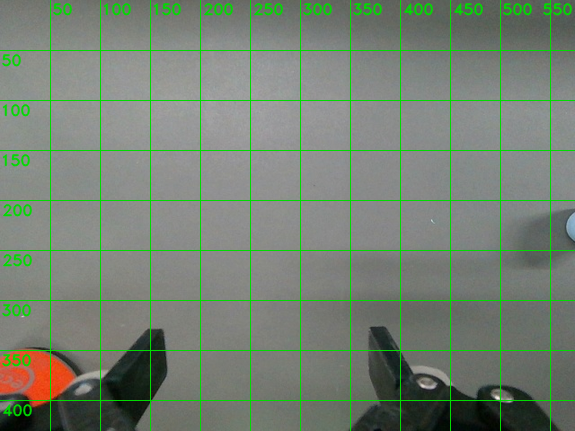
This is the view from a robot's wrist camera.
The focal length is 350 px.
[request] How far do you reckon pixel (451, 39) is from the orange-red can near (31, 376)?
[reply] Estimated: 824 millimetres.
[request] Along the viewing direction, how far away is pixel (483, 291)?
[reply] Close to 542 millimetres.
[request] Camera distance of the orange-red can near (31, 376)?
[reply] About 554 millimetres.
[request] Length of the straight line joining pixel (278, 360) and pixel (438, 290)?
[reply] 286 millimetres or so.
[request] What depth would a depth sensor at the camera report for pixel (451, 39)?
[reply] Pixel (451, 39) sits about 494 millimetres away.
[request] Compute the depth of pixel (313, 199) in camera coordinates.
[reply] I'd estimate 543 millimetres.
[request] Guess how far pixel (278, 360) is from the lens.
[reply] The camera is 587 millimetres from pixel (278, 360).
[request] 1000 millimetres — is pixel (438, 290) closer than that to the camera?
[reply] yep
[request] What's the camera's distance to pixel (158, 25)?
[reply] About 523 millimetres from the camera.
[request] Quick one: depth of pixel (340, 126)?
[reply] Looks like 523 millimetres.
